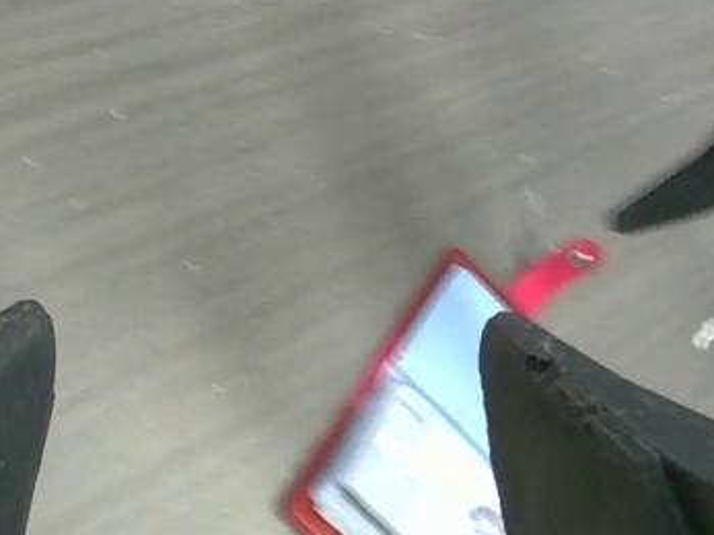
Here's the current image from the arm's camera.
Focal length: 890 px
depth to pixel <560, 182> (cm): 50
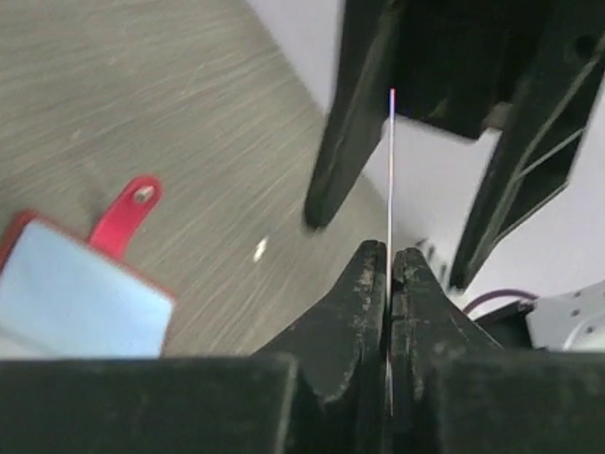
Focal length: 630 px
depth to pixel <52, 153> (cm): 40
